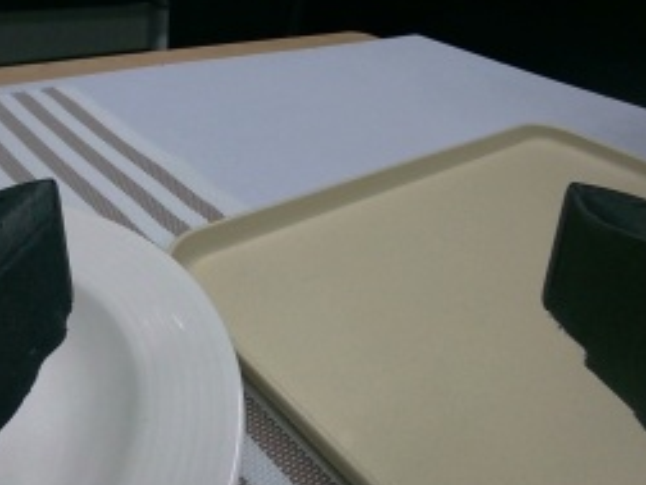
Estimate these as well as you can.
**Question:** Say whether the spot at (x=411, y=440) is located less than 0.3 metres from the camera that shot this. Return a boolean.
**Answer:** true

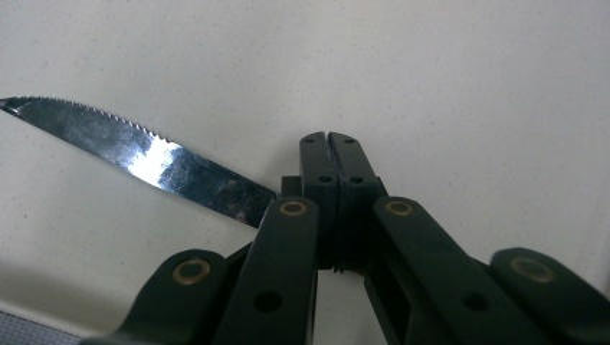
**Question:** Say whether the spot at (x=498, y=25) is located less than 0.065 metres from the camera that shot this. Return a boolean.
**Answer:** false

